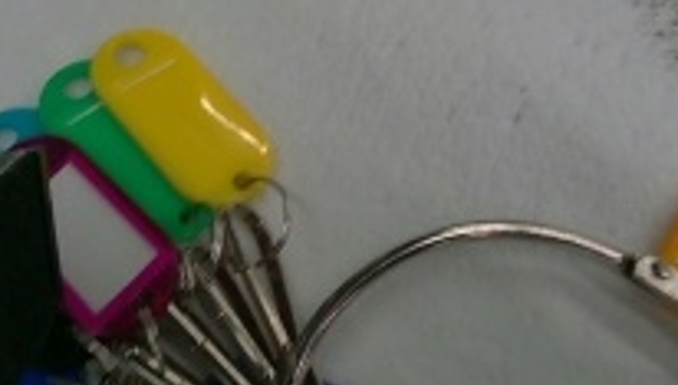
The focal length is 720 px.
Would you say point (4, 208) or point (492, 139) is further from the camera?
point (492, 139)

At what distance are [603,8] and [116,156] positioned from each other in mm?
108

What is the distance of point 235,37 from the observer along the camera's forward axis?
0.506 feet

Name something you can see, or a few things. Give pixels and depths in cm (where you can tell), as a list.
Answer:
- large metal ring (472, 241)
- yellow tag (185, 116): 14.2 cm

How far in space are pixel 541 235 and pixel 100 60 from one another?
95mm

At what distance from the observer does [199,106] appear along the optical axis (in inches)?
5.62

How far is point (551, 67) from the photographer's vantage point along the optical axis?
0.499 feet

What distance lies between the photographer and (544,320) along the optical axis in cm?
13.6

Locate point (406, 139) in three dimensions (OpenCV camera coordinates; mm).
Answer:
(14, -11, 147)

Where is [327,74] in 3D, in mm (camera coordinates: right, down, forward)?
(-3, -25, 152)

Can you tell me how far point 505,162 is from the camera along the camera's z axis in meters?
0.14

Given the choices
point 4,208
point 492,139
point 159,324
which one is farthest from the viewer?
point 492,139

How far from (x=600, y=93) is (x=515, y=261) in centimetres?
4.1

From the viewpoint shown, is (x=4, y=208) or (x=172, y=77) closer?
(x=4, y=208)

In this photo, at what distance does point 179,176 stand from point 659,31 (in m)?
0.11

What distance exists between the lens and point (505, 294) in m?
0.14

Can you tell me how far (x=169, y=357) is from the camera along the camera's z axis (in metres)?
0.13

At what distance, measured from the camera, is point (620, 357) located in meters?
0.13
